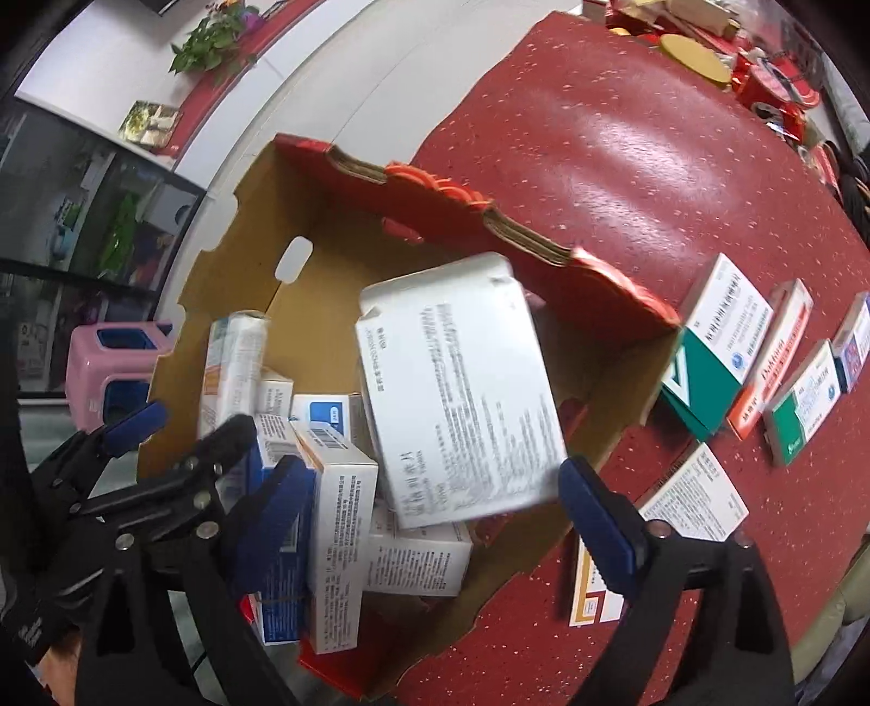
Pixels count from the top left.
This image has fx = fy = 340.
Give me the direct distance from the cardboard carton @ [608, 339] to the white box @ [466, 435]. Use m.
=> about 0.120m
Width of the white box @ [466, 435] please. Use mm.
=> about 74mm
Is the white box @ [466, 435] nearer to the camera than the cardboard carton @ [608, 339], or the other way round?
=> the white box
